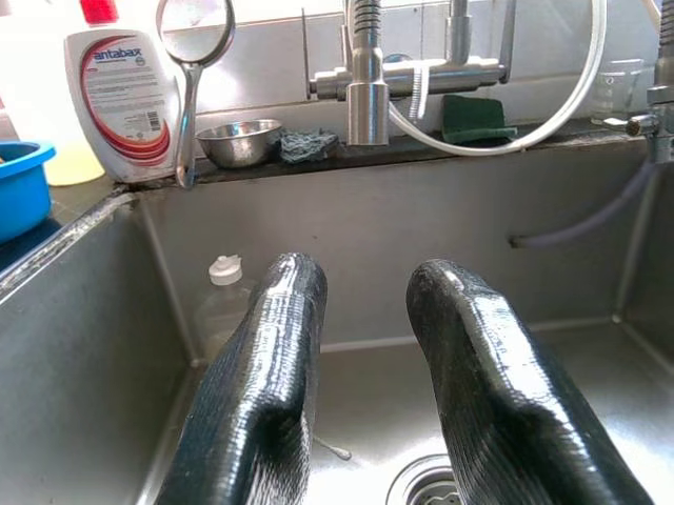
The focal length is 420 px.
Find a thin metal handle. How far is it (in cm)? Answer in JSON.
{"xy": [185, 173], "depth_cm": 40.6}
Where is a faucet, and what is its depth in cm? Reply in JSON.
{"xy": [365, 81], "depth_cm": 22.2}
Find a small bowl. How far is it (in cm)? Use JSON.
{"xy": [242, 144], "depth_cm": 40.0}
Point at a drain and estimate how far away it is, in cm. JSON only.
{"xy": [427, 483], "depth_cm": 36.6}
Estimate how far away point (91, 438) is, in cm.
29.9
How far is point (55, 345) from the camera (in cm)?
27.4
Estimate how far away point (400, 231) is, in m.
0.45
